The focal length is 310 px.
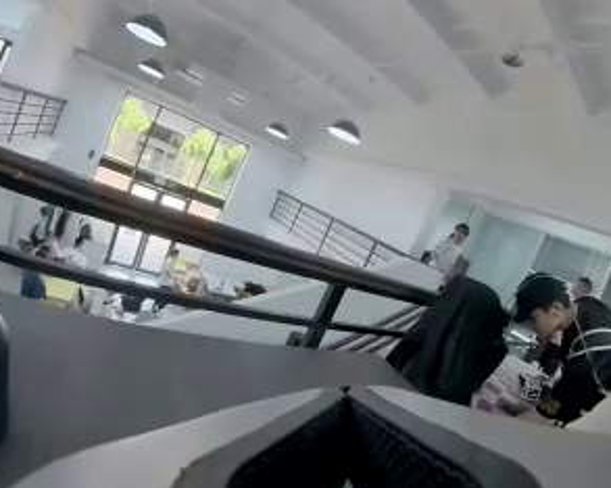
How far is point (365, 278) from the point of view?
1.061 m

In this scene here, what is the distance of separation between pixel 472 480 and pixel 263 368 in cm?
76.4

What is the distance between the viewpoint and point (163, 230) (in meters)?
0.731

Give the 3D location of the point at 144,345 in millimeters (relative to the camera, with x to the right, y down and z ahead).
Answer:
(-348, 217, 642)

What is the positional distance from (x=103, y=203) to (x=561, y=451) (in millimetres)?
792

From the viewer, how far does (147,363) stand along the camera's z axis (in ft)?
1.935

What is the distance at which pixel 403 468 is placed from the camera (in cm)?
7.1

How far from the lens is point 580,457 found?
0.159ft

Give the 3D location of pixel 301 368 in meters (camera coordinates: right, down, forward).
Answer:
(-0.016, 0.336, 0.827)

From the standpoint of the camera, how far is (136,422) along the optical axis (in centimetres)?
44.9

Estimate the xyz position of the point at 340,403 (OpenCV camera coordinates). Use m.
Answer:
(0.010, 0.052, 0.096)

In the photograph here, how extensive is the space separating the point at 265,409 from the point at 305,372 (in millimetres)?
778

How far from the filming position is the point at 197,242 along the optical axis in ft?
2.557

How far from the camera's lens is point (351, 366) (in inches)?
37.11

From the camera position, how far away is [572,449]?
0.171 ft

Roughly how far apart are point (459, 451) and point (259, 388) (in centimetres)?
68.5

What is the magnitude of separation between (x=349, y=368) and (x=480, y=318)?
2.028 ft

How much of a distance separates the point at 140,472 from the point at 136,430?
1.651 feet
